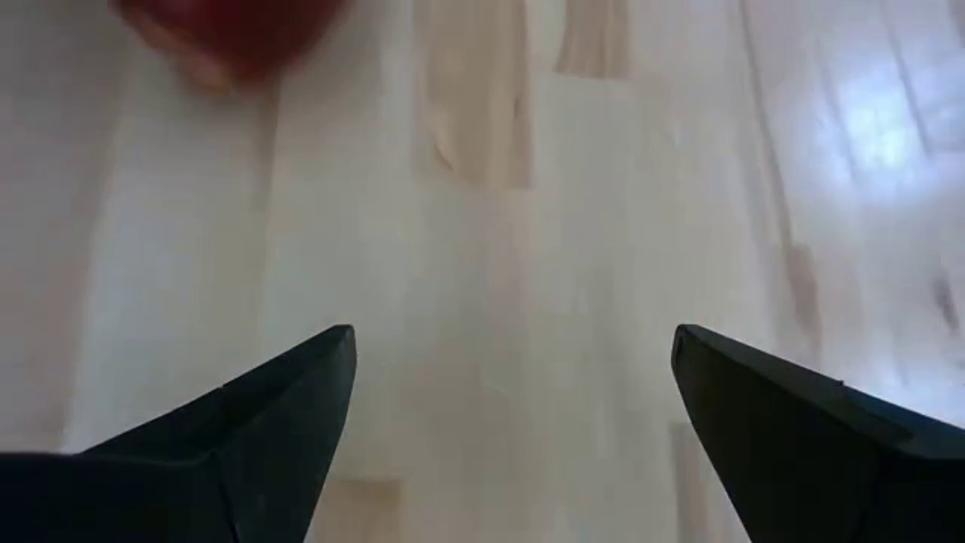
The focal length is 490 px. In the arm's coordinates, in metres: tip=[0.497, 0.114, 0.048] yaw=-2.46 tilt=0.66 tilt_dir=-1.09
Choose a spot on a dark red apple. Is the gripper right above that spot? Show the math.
Dark red apple: at (235, 39)
Where the gripper would land: (490, 369)
Offset right in the image ≈ -0.088 m
Offset up in the image ≈ 0.106 m
Image right, in the arm's axes = (cos(yaw), sin(yaw)) = (cos(-2.46), sin(-2.46)) = (-0.777, -0.630)
Image up, in the arm's axes = (-sin(yaw), cos(yaw)) = (0.630, -0.777)
Move = offset right * image right + offset up * image up = -0.088 * (-0.777, -0.630) + 0.106 * (0.630, -0.777) = (0.135, -0.027) m
New position = tip + move = (0.497, 0.114) + (0.135, -0.027) = (0.632, 0.087) m
Length of the move = sqrt(0.135^2 + (-0.027)^2) = 0.138 m
Lined up (within 0.02 m)? 0.138 >= 0.02, so no
